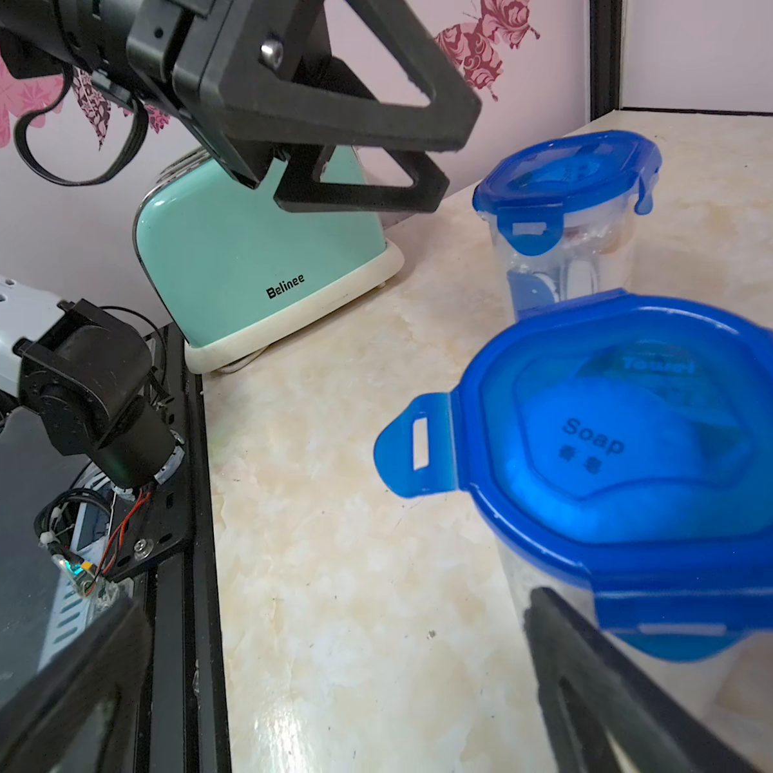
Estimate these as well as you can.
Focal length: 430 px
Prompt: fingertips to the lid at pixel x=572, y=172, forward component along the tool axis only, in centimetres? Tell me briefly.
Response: 18.8 cm forward.

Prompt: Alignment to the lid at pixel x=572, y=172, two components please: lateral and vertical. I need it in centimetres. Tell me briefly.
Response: Move 12.4 cm to the right and 7.3 cm up.

